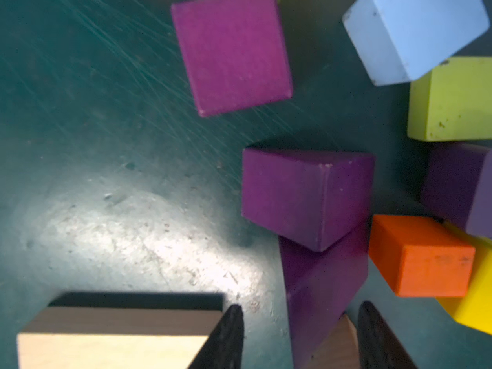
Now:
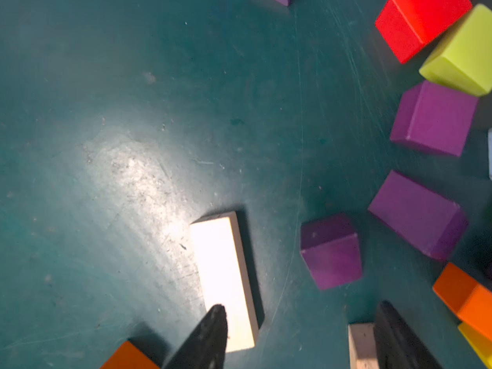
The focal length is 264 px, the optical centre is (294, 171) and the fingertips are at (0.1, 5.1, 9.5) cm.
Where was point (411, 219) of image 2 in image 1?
[288, 208]
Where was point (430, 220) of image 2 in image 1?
[305, 202]
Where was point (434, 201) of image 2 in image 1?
[301, 171]
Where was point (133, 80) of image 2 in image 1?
out of view
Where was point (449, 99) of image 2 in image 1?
[230, 13]
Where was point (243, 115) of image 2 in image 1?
out of view
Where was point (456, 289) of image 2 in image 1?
[388, 256]
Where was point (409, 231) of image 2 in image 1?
[291, 226]
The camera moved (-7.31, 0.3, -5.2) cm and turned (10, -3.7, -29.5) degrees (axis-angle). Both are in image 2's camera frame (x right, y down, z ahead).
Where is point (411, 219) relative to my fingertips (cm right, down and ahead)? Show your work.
Match in image 1: (288, 208)
Lens distortion: small
With the camera's turn undone = (288, 208) rotated by (-10, 3.7, 29.5) degrees = (274, 251)
Disparity in x = 274 - 411 = -137 px
Pixels from centre = 274 - 294 = -20 px
Depth = (focal length × move right - pixels from centre × move ahead) / disparity = (264 × (-7.31) - (-20) × (-5.2)) / (-137) = (-1929.84 - 104) / (-137) = -2033.84 / (-137) = 14.8 cm
Right of the camera ≈ 6.5 cm
Down from the camera ≈ 2.5 cm
From the fingertips = (right, down, depth) - fingertips = (6.5, 2.5, 14.8) - (0.1, 5.1, 9.5) = (6.4, -2.6, 5.3) cm
Between the fingers? no
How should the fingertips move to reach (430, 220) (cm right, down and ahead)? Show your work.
Match in image 1: (305, 202)
Lens distortion: small
With the camera's turn undone = (305, 202) rotated by (-10, 3.7, 29.5) degrees = (293, 254)
Disparity in x = 293 - 430 = -137 px
Pixels from centre = 293 - 294 = -1 px
Depth = (focal length × move right - pixels from centre × move ahead) / disparity = (264 × (-7.31) - (-1) × (-5.2)) / (-137) = (-1929.84 - 5.2) / (-137) = -1935.04 / (-137) = 14.1 cm
Right of the camera = (x - centre x) × depth / focal length = (430 - 294) × 14.1 / 264 = 7.3 cm
Down from the camera = (y - centre y) × depth / focal length = (220 - 171) × 14.1 / 264 = 2.6 cm
From the fingertips = (right, down, depth) - fingertips = (7.3, 2.6, 14.1) - (0.1, 5.1, 9.5) = (7.2, -2.5, 4.6) cm
Between the fingers? no
